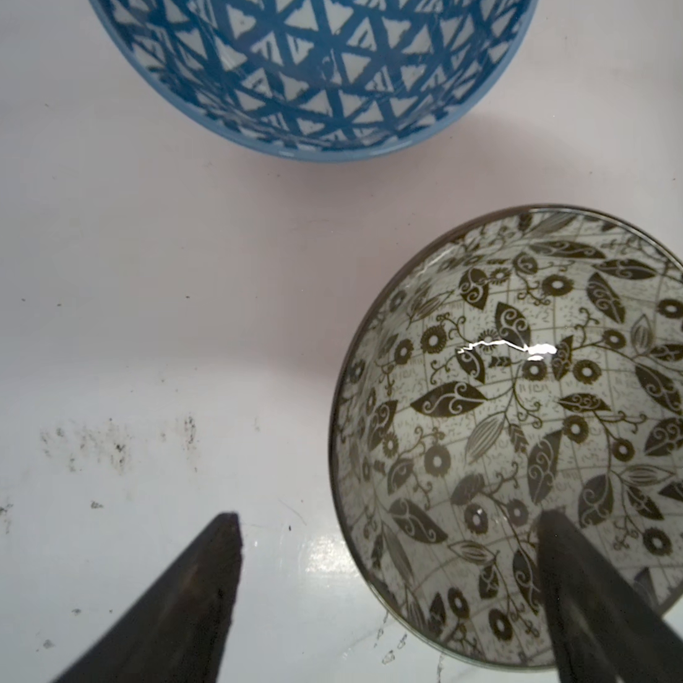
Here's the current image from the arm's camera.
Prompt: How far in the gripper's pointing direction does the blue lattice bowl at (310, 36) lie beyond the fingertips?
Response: 11.0 centimetres.

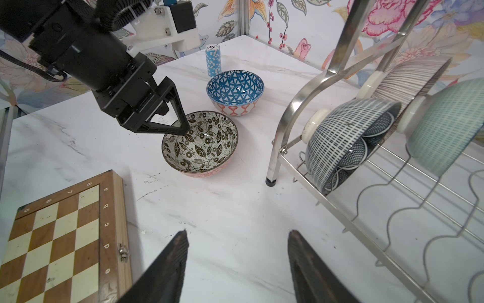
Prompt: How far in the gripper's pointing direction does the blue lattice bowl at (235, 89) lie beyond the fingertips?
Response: 34.6 centimetres.

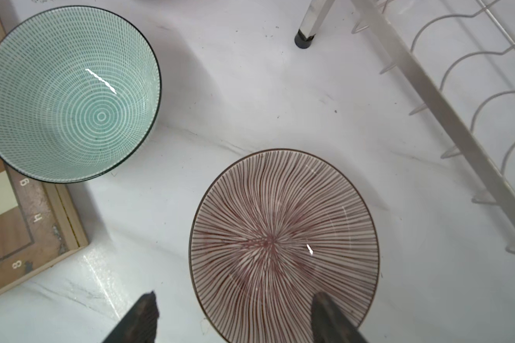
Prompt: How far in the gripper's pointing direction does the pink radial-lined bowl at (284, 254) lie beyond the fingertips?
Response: 8.7 centimetres.

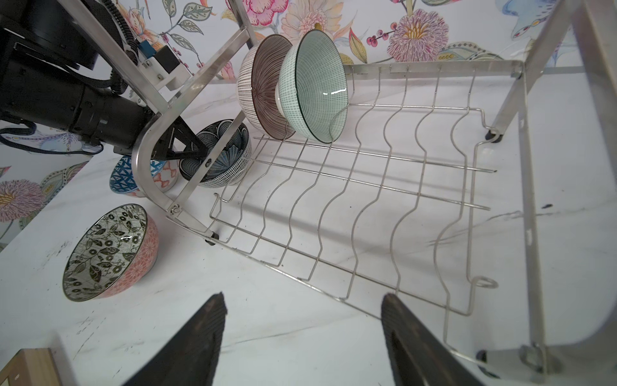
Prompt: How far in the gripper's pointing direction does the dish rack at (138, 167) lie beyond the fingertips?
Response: 12.7 centimetres.

